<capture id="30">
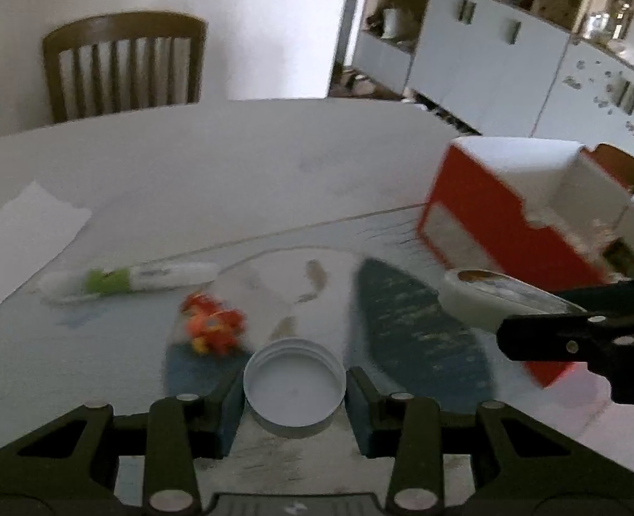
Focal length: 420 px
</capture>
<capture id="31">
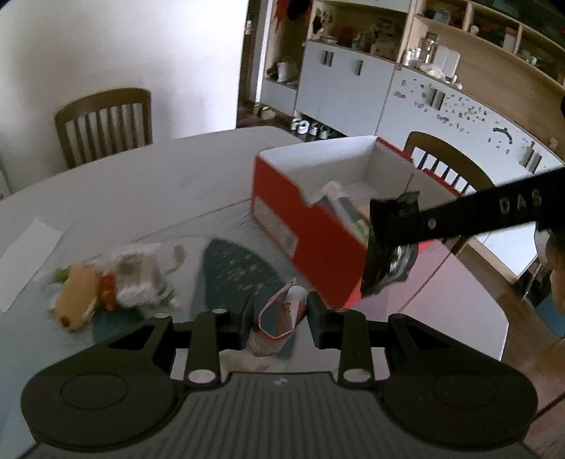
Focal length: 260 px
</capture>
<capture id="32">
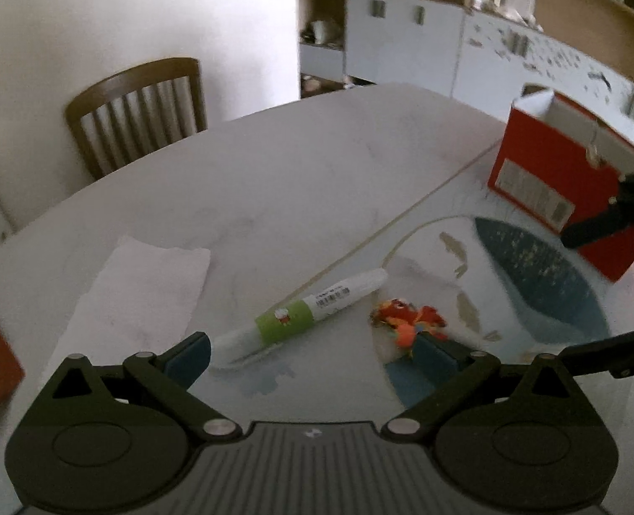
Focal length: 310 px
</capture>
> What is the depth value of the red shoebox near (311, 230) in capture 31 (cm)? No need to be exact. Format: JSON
{"result_cm": 30}
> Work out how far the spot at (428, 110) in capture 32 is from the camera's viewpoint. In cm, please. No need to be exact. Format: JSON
{"result_cm": 49}
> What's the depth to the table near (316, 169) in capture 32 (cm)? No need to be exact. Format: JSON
{"result_cm": 34}
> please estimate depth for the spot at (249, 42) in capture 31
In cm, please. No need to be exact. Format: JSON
{"result_cm": 254}
